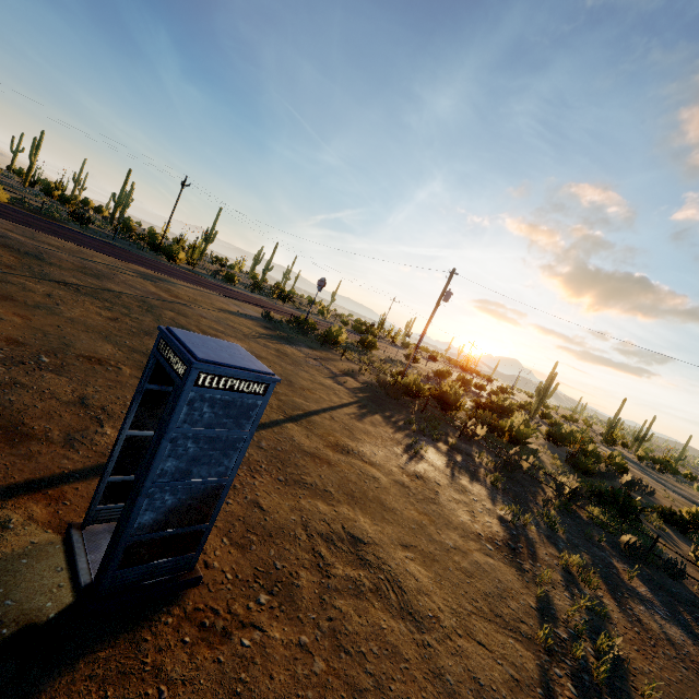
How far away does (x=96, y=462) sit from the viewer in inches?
211

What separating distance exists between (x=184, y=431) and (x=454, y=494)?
9.29 m

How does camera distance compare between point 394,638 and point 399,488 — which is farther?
point 399,488

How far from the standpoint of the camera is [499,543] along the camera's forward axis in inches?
343

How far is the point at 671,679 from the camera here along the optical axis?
6469 mm

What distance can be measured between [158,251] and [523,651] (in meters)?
40.4

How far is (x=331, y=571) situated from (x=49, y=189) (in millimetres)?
57676

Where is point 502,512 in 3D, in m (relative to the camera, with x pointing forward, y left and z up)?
(10.70, -4.70, -5.00)

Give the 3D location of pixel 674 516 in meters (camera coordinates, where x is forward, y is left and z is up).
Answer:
(20.31, -18.88, -9.68)

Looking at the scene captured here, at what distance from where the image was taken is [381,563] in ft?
19.7

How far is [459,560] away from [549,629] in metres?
1.77

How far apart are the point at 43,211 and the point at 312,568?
117 feet

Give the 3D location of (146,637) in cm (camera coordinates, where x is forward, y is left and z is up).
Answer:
(340, 197, -280)

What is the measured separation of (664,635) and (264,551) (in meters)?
9.50

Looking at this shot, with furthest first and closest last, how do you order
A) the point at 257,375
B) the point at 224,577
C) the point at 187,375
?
the point at 224,577, the point at 257,375, the point at 187,375

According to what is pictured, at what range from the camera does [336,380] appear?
705 inches

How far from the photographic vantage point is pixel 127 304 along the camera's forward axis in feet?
46.8

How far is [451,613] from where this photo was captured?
221 inches

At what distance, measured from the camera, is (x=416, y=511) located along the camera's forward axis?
8430 mm

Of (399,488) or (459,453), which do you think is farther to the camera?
(459,453)

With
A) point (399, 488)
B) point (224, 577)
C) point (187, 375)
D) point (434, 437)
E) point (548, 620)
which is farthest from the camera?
point (434, 437)

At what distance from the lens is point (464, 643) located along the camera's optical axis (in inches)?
201

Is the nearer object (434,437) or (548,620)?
(548,620)
